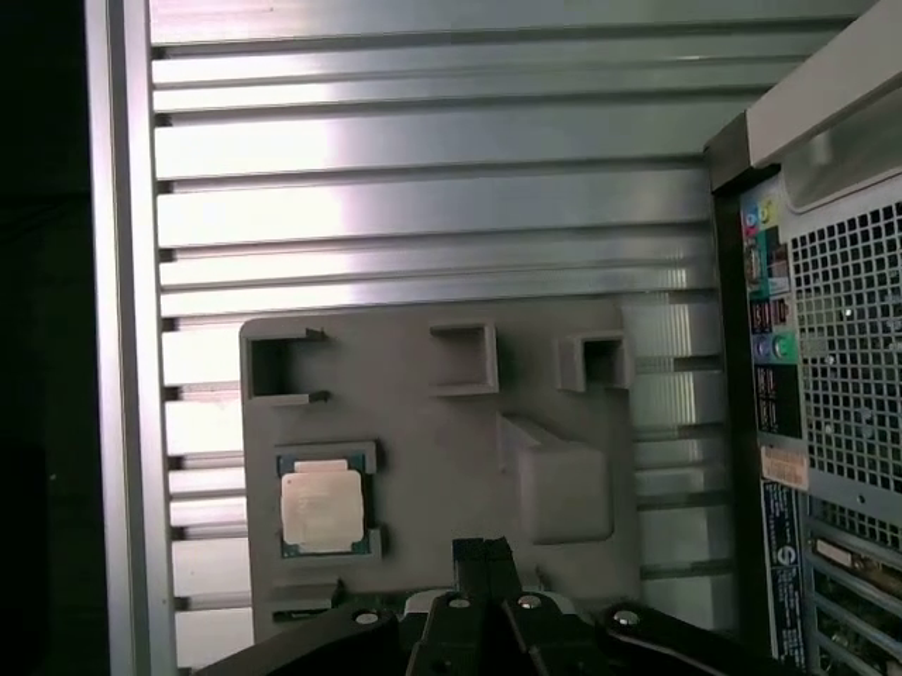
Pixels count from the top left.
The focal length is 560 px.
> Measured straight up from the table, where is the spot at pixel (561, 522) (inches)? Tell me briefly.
Its height is 5.8 inches.
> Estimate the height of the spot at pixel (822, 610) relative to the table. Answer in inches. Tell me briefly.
It's 1.2 inches up.
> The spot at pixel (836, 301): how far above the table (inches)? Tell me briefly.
It's 3.3 inches up.
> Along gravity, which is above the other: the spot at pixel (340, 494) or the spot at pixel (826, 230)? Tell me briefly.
It's the spot at pixel (826, 230).
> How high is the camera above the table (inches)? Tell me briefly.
The camera is at 12.7 inches.
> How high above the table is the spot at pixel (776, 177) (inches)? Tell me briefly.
It's 2.0 inches up.
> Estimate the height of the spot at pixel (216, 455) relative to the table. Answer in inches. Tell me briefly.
Its height is 0.0 inches.
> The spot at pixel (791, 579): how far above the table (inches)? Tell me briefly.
It's 0.7 inches up.
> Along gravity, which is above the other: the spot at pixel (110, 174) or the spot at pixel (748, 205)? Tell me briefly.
It's the spot at pixel (748, 205).
